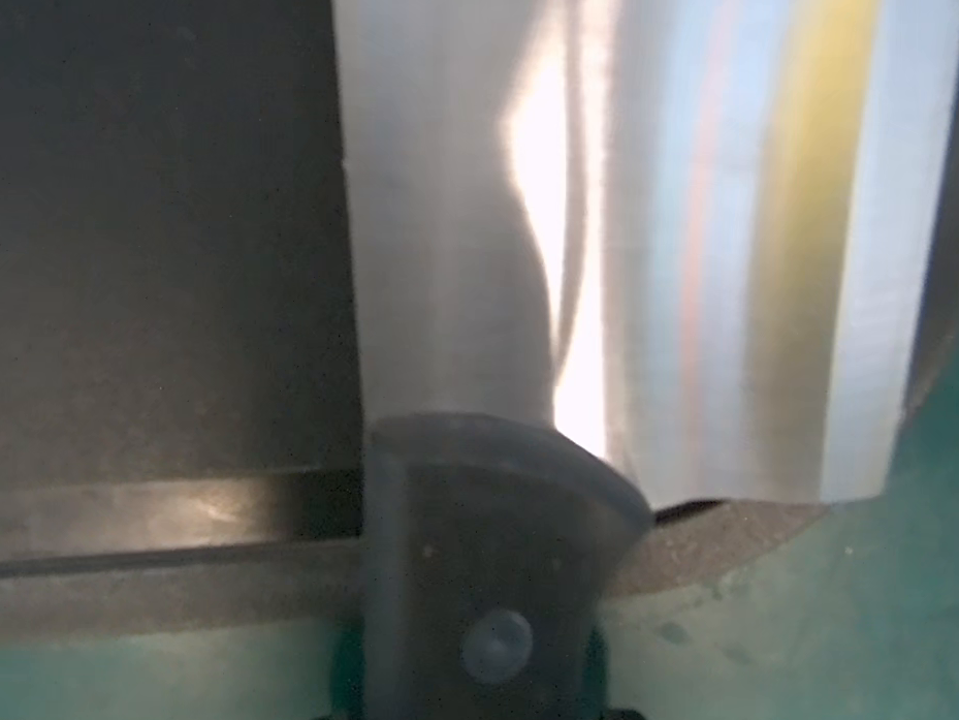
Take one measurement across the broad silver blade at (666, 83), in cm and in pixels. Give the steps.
Physical span ≈ 6.5 cm
Edges: (341, 83), (954, 83)
Span in pixels = 954 - 341 = 613 px
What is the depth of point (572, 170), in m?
0.074
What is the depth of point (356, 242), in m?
0.076
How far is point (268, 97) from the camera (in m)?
0.075
